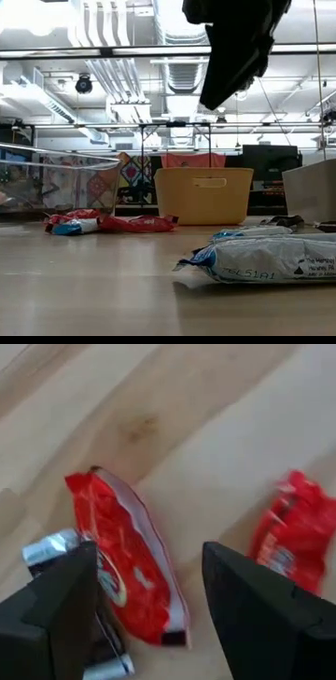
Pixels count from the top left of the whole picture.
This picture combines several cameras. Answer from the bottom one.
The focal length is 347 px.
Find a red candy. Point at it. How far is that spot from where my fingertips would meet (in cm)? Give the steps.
Where the fingertips would meet: pixel (151, 555), depth ≈ 11.0 cm
Red candy: pixel (132, 567), depth ≈ 15.0 cm
Forward = object depth − fingertip depth = 15.0 − 11.0 = 4.0 cm
Right of the fingertips ≈ -0.4 cm
Down from the fingertips ≈ 1.2 cm
Distance = √(forward² + right² + down²) = √(4.0² + (-0.4)² + 1.2²) = 4.2 cm
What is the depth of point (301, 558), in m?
0.142
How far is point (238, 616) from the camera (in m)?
0.080
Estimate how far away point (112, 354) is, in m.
0.162
